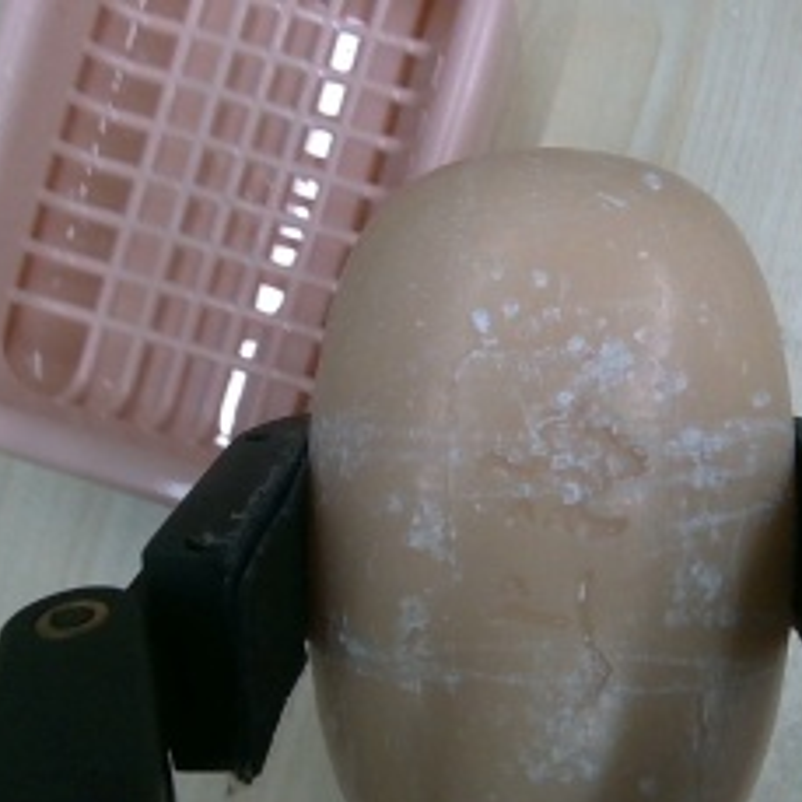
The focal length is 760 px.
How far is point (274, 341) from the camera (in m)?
0.15
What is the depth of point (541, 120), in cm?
16.2
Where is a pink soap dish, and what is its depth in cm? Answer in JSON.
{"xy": [201, 131], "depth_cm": 15.0}
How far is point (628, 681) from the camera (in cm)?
7.5
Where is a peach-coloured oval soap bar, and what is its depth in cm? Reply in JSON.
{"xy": [551, 408], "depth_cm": 7.4}
